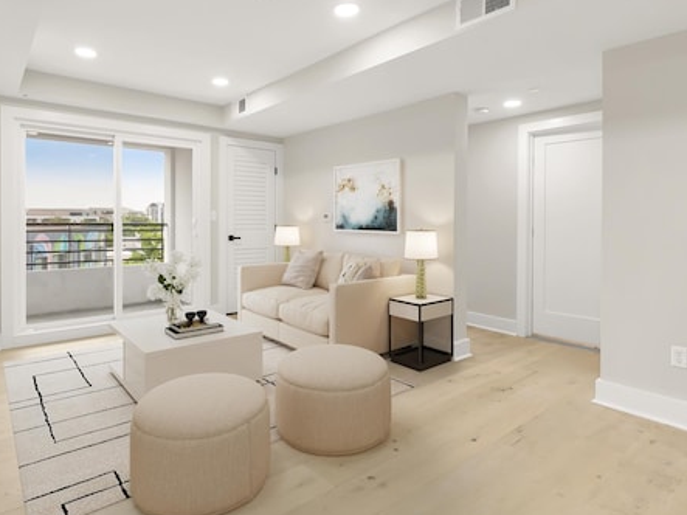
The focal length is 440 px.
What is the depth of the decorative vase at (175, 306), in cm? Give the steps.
Endpoints: (174, 288), (173, 324)
Actual size ≈ 25.7 cm
Apparent size = √((174 - 173)² + (324 - 288)²) = 36 px
Distance = focal length × actual size / apparent size = 440 × 25.7 / 36 = 314.1 cm
